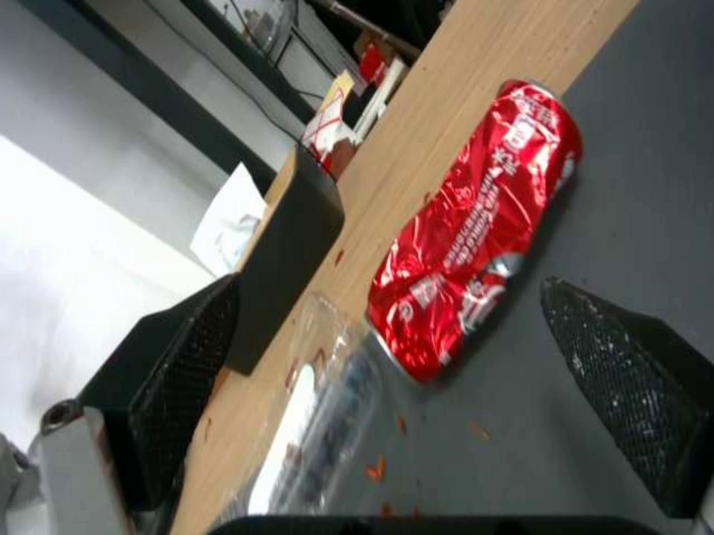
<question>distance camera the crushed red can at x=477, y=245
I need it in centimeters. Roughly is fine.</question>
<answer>The distance between the lens and the crushed red can at x=477, y=245 is 20 cm.</answer>
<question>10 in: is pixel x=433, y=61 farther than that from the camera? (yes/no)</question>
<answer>Yes.</answer>
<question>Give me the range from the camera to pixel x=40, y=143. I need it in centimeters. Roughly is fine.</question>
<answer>From the lens, pixel x=40, y=143 is about 47 cm away.</answer>
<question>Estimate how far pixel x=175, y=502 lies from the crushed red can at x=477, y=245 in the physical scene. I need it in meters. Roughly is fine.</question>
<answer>Taking depth into account, the crushed red can at x=477, y=245 and pixel x=175, y=502 are 0.53 m apart.</answer>
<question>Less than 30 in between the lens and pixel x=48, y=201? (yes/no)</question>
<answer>Yes.</answer>
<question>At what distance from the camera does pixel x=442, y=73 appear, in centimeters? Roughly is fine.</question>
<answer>The distance from the camera to pixel x=442, y=73 is 39 cm.</answer>
